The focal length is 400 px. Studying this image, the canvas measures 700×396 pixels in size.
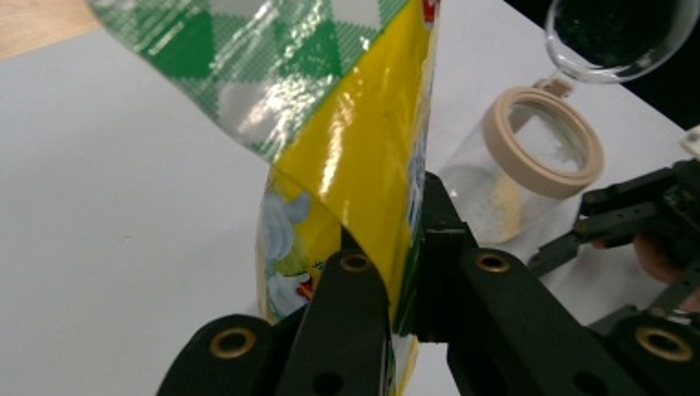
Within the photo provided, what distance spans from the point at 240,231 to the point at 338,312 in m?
0.21

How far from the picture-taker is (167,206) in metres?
0.26

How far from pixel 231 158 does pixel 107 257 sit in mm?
100

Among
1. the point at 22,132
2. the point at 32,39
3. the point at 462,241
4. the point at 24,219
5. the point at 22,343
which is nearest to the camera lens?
the point at 462,241

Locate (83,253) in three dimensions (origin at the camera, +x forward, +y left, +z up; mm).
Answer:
(229, 152, -32)

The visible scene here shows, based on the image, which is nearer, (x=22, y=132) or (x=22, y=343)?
(x=22, y=343)

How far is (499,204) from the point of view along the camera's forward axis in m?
0.27

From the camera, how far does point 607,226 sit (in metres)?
0.25

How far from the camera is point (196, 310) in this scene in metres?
0.23

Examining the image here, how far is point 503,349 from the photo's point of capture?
0.06 meters

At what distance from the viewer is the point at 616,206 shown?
25.6 cm

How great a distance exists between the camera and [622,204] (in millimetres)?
255

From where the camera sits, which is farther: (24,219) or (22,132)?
(22,132)

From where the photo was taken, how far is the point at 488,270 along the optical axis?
7.2 cm

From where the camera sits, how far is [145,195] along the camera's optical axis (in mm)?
256

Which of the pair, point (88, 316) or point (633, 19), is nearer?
point (88, 316)

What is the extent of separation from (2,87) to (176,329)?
0.674ft

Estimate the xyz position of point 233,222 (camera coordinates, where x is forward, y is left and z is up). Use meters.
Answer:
(0.262, 0.076, -0.016)

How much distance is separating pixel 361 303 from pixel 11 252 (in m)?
0.24

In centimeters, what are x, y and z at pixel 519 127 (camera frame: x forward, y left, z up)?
(27.3, -11.8, 4.9)

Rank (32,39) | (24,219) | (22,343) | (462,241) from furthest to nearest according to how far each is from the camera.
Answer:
(32,39) > (24,219) > (22,343) > (462,241)

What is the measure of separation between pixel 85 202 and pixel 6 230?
0.04m

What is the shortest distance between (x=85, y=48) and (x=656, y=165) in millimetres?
545
